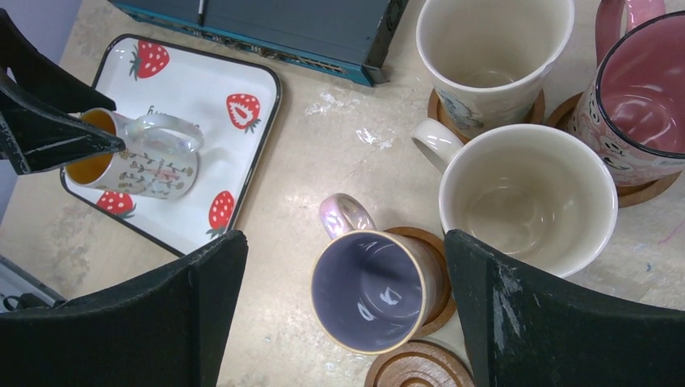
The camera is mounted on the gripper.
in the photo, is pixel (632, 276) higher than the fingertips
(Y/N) N
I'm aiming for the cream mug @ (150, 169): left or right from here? left
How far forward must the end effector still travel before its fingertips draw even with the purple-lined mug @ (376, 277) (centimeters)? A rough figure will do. 8
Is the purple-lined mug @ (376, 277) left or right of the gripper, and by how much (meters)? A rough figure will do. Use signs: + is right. +0.03
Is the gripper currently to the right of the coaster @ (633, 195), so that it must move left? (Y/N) N
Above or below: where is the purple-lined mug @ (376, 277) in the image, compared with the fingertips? below
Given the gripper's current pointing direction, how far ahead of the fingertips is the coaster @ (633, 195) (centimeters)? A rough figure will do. 10
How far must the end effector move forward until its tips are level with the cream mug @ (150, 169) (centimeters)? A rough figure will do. 20
